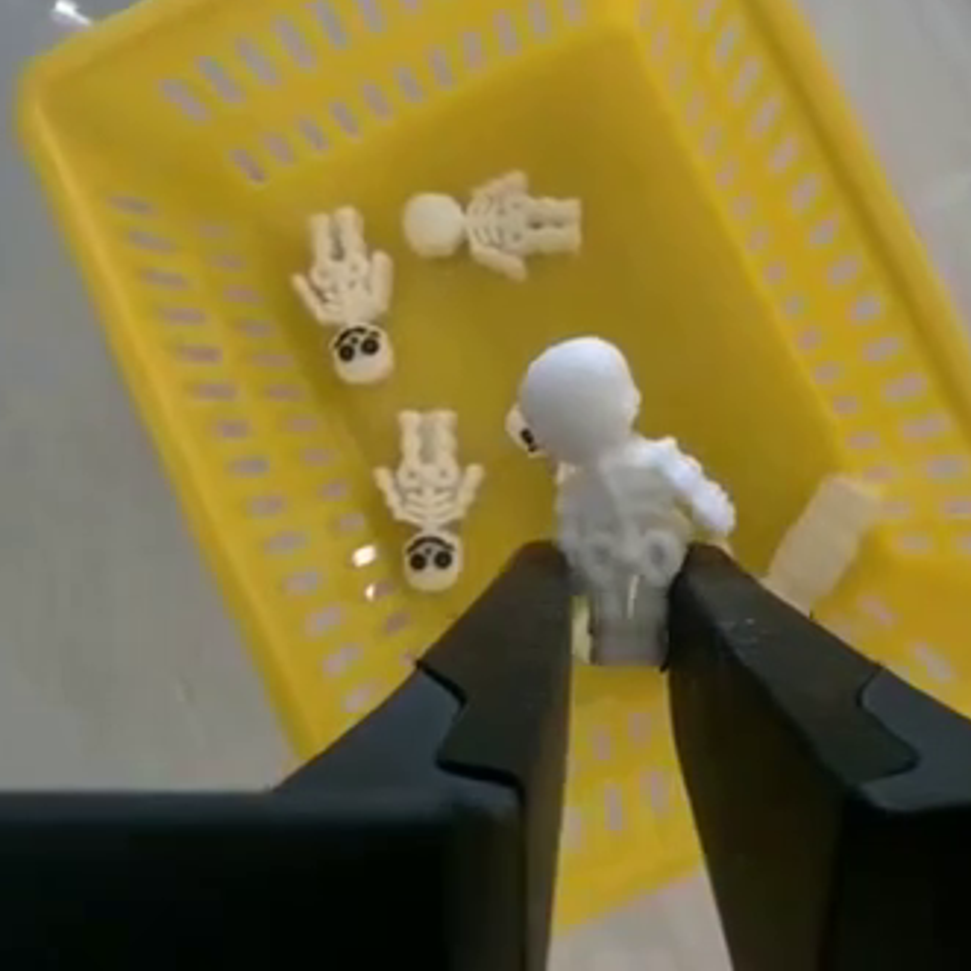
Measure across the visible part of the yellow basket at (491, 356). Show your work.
True span ≈ 11.3 cm
Edge pixels: (197, 537), (898, 208)
Apparent span = √((898 - 197)² + (537 - 208)²) = 774 px
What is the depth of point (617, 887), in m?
0.136
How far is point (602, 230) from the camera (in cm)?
19.1
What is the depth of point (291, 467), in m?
0.169
